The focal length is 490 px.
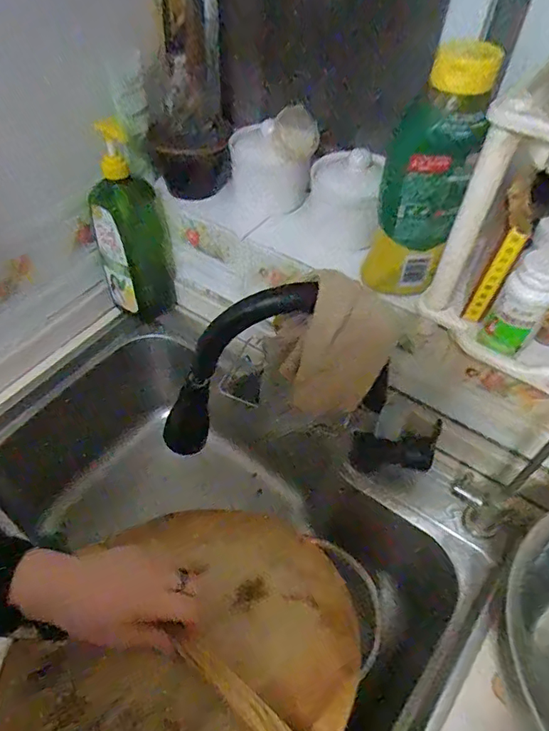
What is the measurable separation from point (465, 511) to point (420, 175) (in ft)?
1.287

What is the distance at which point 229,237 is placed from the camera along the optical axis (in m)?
0.710

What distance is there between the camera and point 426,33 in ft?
1.956

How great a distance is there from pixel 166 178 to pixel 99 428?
1.349ft

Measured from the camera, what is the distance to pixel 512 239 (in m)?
0.505

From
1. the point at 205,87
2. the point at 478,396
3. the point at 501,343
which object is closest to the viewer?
the point at 501,343

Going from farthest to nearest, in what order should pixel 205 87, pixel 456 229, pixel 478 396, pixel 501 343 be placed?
pixel 205 87 → pixel 478 396 → pixel 501 343 → pixel 456 229

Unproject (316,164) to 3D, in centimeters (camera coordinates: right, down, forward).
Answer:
(5.0, -25.3, 65.7)

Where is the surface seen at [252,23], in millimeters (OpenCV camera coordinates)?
(-30, -426, 659)

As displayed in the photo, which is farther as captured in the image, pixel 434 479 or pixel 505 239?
pixel 434 479

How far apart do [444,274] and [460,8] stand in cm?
25.4

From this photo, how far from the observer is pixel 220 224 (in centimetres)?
70.3

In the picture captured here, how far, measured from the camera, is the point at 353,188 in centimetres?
64.1

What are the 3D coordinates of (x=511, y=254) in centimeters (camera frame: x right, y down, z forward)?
(23.2, -10.7, 51.5)

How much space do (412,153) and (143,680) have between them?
0.537 m

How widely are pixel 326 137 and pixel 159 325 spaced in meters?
0.377

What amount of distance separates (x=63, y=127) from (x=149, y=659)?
25.73 inches

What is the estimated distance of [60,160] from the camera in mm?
710

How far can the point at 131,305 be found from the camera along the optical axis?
786 millimetres

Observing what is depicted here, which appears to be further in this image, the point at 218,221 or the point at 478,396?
the point at 218,221

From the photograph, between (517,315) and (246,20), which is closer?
(517,315)

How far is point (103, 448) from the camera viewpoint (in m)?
0.805

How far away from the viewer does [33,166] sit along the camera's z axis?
0.707m
